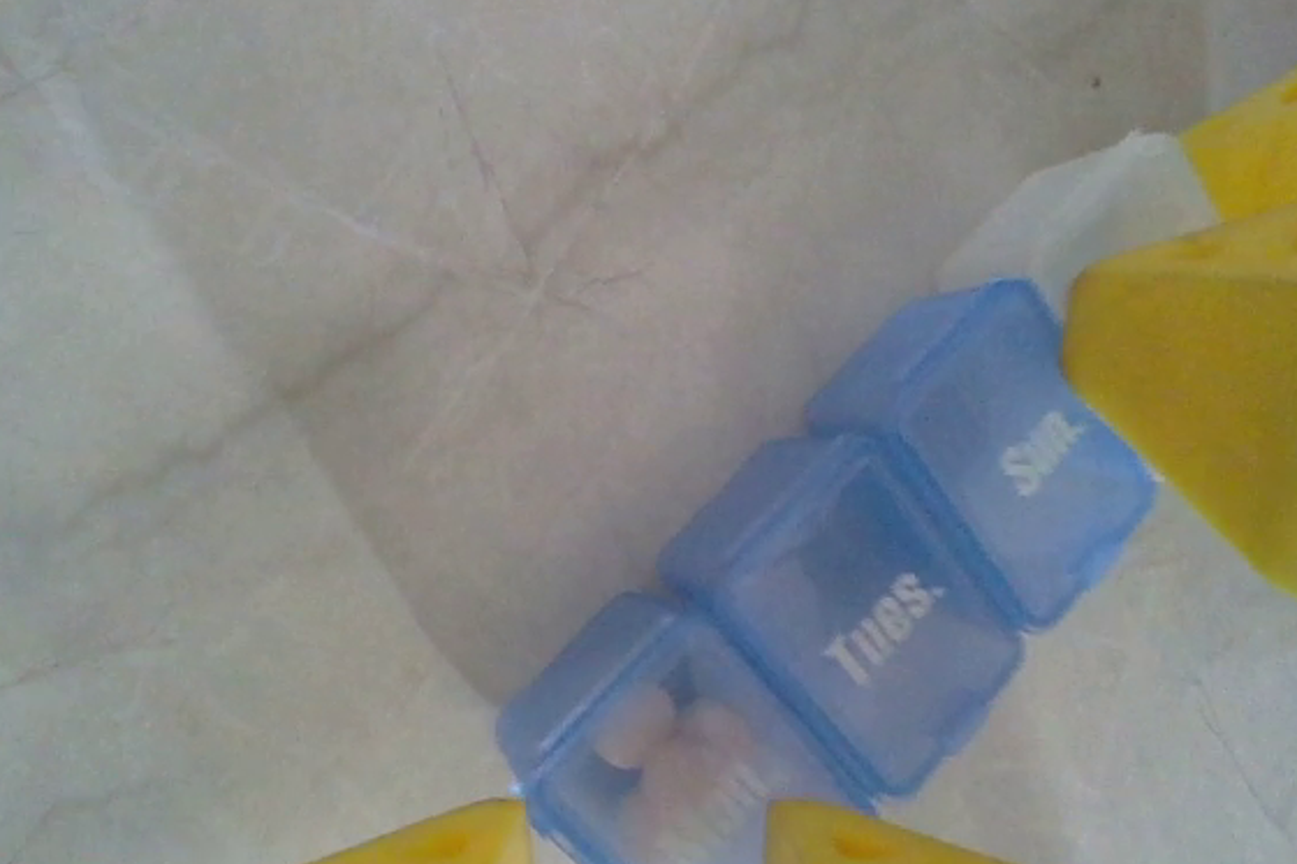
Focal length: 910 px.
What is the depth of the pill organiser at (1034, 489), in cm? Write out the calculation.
True size ≈ 4.0 cm
Edges: (888, 325), (1120, 549)
Size in pixels = sqrt((1120 - 888)^2 + (549 - 325)^2) = 322 px
Depth = focal length * true size / size in pixels = 910 * 4.0 / 322 = 11.3 cm
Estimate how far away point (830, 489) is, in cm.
10.1
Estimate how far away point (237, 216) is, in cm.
9.7
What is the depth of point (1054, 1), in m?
0.13
